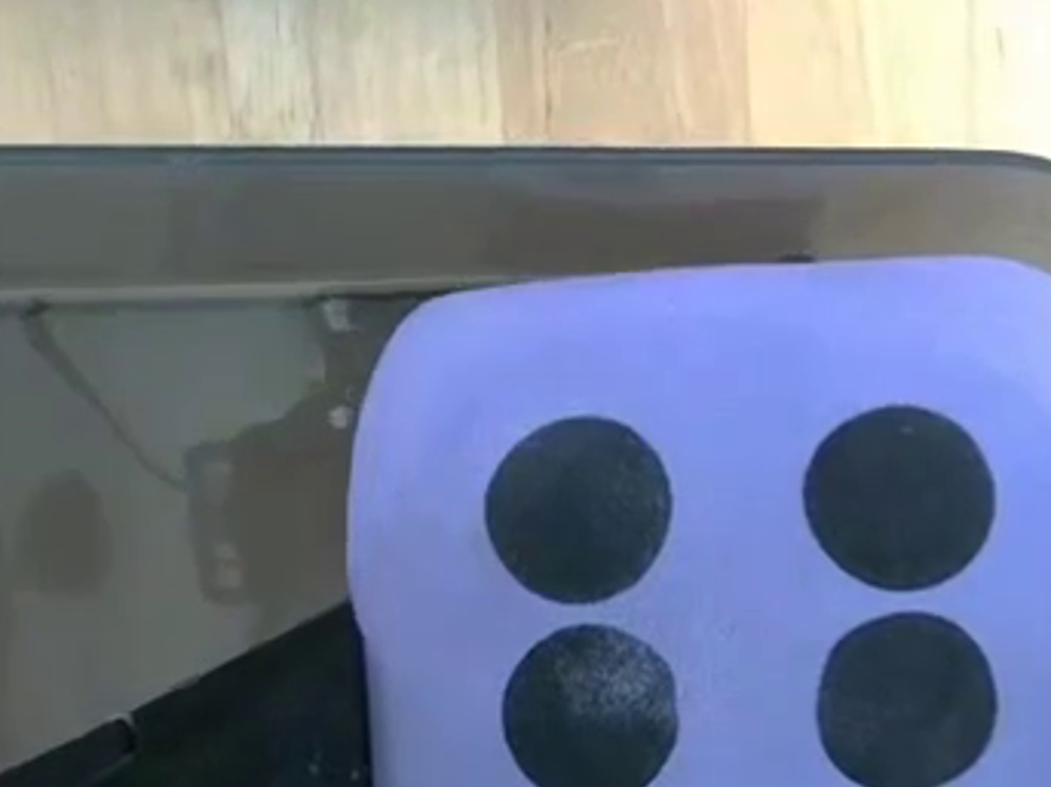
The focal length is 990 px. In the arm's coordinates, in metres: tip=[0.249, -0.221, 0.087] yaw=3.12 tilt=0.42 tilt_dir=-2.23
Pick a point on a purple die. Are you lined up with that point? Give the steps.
Purple die: pixel (752, 626)
Where the gripper would land: (740, 630)
Error right in the image ≈ -0.007 m
Error up in the image ≈ 0.004 m
Image right, in the arm's axes = (cos(yaw), sin(yaw)) = (cos(3.12), sin(3.12)) = (-1.000, 0.022)
Image up, in the arm's axes = (-sin(yaw), cos(yaw)) = (-0.022, -1.000)
Move = error right × image right + error up × image up = -0.007 × (-1.000, 0.022) + 0.004 × (-0.022, -1.000) = (0.007, -0.004) m
Goal = tip + move = (0.249, -0.221) + (0.007, -0.004) = (0.256, -0.225) m
Distance to move = √(0.007² + (-0.004)²) = 0.008 m
Lined up (within 0.02 m)? 0.008 < 0.02, so yes
